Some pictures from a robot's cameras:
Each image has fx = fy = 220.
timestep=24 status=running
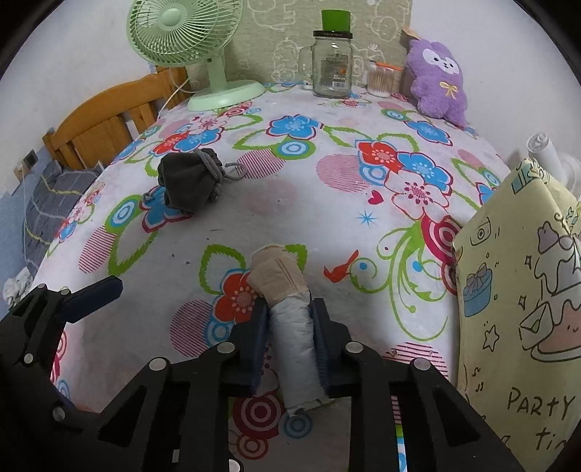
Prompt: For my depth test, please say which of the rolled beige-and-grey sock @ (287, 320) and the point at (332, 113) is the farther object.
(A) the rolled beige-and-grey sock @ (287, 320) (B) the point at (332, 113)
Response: B

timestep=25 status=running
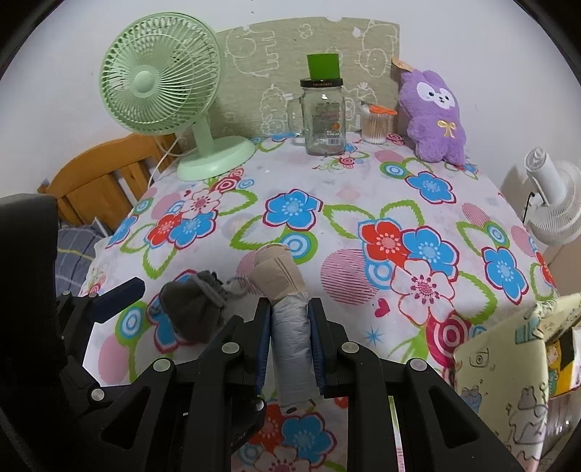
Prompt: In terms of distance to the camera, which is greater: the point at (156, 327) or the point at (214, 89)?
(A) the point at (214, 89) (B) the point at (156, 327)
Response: A

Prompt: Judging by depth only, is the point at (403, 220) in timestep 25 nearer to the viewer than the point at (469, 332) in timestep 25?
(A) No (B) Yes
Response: A

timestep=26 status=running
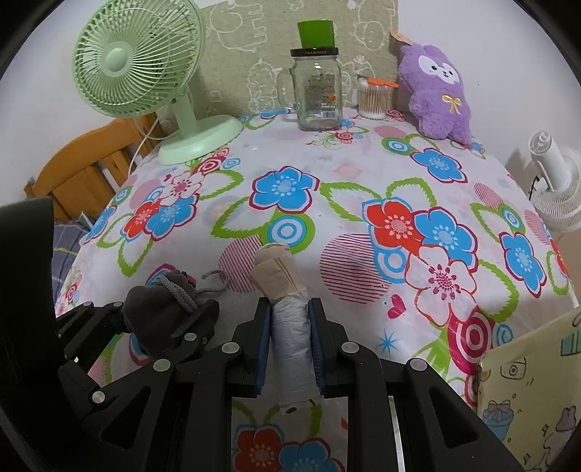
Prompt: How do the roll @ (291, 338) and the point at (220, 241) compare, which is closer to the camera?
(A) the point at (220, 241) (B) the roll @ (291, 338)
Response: B

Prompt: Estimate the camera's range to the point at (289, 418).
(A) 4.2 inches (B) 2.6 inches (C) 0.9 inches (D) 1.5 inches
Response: A

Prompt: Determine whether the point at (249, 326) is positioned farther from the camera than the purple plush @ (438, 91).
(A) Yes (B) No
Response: B

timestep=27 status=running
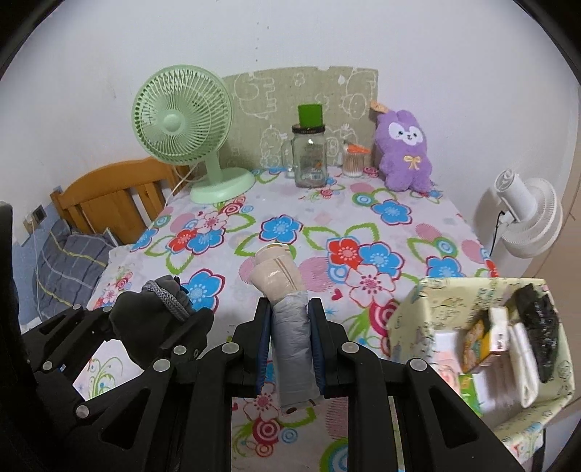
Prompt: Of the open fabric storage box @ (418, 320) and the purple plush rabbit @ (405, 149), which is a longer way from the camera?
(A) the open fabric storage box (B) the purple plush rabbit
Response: B

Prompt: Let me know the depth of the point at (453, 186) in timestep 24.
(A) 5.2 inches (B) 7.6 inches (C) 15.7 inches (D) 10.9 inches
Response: B

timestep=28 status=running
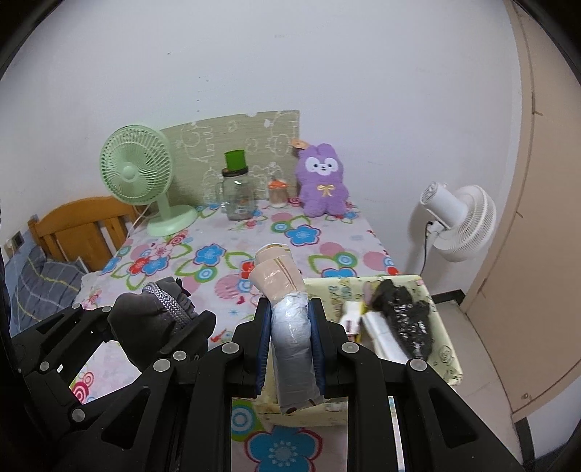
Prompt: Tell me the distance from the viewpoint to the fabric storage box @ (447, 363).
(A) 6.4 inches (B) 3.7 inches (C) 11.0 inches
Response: A

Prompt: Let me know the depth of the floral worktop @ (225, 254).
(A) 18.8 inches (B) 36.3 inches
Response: A

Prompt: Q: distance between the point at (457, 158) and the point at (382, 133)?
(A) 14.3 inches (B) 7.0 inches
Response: A

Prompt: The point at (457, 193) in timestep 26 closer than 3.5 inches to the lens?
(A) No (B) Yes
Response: A

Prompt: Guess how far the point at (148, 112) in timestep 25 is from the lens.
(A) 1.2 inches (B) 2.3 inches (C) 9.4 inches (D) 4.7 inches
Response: C

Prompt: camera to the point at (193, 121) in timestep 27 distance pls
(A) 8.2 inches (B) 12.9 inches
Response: B

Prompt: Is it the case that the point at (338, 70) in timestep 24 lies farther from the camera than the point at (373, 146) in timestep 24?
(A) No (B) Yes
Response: B

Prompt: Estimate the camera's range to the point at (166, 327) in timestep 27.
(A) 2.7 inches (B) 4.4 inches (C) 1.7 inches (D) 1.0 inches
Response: B

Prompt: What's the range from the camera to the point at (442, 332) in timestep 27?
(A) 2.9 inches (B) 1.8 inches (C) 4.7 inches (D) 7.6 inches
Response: D

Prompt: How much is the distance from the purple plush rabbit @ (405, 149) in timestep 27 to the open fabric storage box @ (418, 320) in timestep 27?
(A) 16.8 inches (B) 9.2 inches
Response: A

